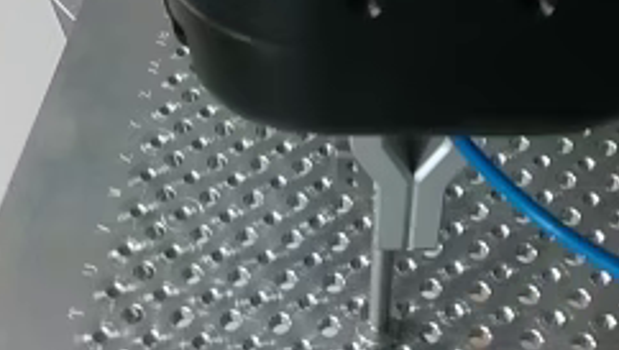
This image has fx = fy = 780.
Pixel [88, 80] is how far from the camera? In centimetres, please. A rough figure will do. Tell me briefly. Maybe 40 cm.
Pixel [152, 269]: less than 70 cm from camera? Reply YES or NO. YES
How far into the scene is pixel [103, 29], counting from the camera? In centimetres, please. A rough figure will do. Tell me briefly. Roughly 42 cm.
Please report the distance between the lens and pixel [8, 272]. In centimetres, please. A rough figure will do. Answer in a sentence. It's 34 cm away.
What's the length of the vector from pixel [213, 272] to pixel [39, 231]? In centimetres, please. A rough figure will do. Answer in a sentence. I get 8 cm.
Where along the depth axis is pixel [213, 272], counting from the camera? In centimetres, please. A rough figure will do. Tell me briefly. 33 cm from the camera.
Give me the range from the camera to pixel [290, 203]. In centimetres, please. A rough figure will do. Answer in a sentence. It's about 35 cm away.
